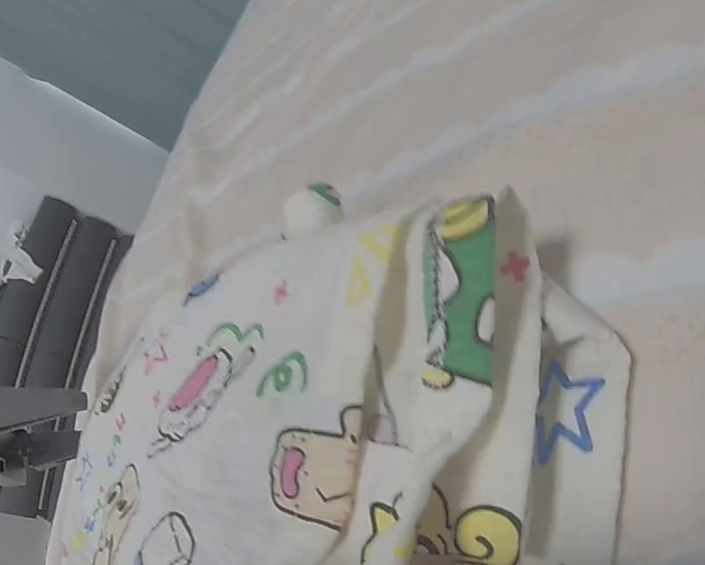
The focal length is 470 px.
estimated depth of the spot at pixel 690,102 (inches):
4.8
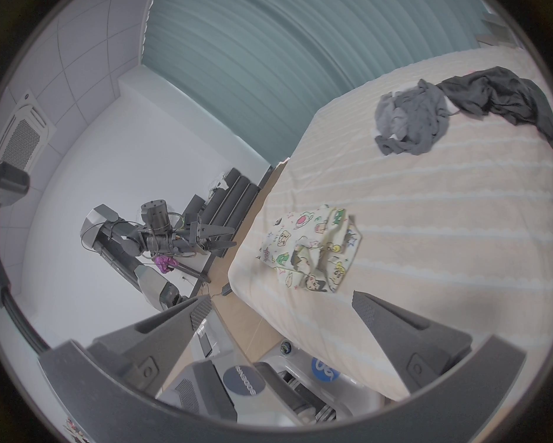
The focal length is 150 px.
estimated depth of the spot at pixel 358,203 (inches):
13.9
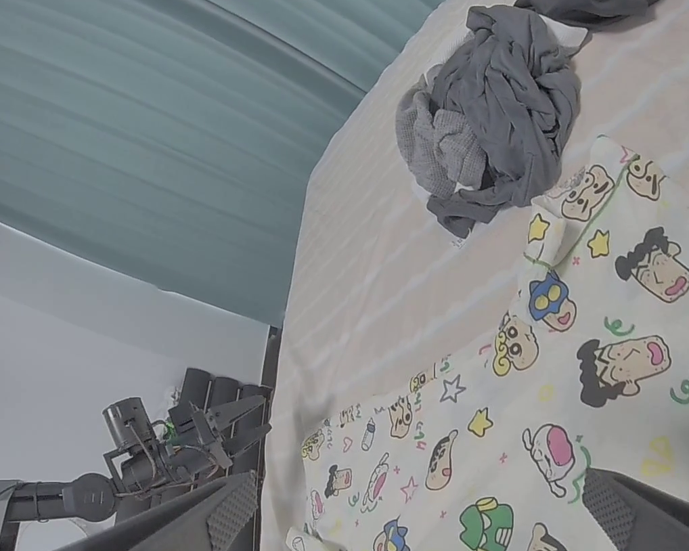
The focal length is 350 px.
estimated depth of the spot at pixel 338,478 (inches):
16.0
